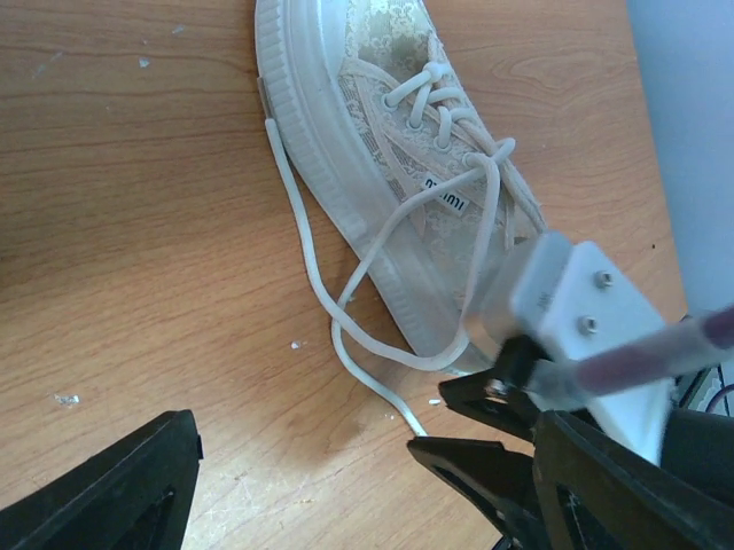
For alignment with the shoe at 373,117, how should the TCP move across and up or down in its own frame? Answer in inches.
0.1 inches right; 2.0 inches up

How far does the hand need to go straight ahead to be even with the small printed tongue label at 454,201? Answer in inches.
5.2 inches

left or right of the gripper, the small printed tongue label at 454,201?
right

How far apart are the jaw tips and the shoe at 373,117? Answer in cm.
15.0 centimetres

